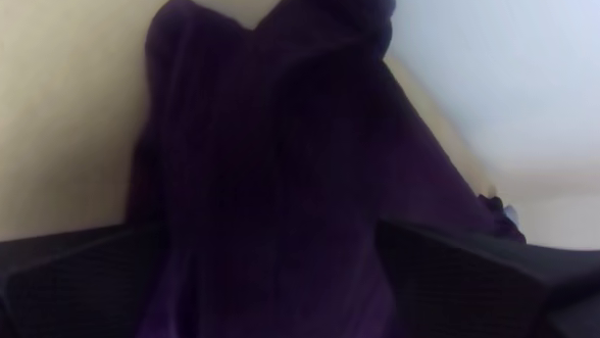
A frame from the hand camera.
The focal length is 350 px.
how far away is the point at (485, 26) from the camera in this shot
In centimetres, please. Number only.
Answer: 38.1
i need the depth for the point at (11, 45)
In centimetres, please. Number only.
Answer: 7.3
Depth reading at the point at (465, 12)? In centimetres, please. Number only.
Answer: 36.3
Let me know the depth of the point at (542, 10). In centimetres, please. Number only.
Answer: 32.3
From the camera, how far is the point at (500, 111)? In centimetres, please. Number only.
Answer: 63.5
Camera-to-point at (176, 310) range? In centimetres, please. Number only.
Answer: 10.7
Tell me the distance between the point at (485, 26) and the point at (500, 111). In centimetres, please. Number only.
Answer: 31.5
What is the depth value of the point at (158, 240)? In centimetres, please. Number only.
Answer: 9.8
